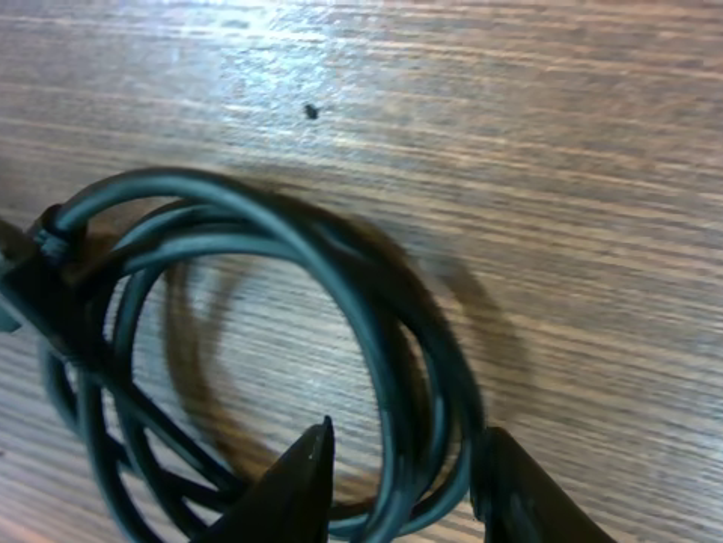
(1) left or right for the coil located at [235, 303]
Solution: left
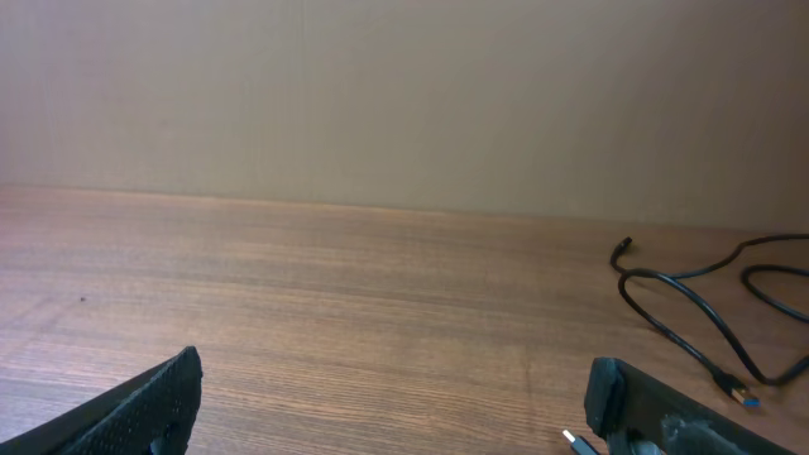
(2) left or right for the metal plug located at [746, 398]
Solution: right
